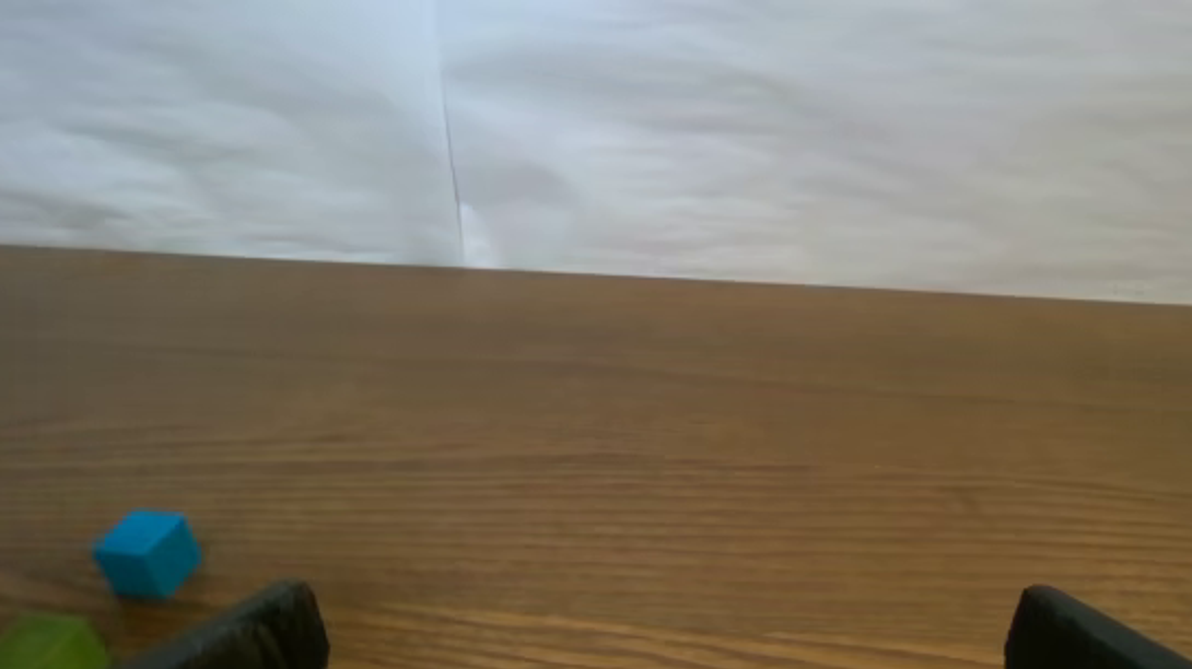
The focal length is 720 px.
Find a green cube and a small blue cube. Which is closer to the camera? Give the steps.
Green cube: at (36, 656), depth ≈ 26.0 cm
Small blue cube: at (145, 552), depth ≈ 30.9 cm
Depths: 26.0 < 30.9
Closer: green cube
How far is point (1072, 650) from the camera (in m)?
0.082
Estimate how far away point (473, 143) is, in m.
0.589
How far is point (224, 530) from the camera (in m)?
0.359
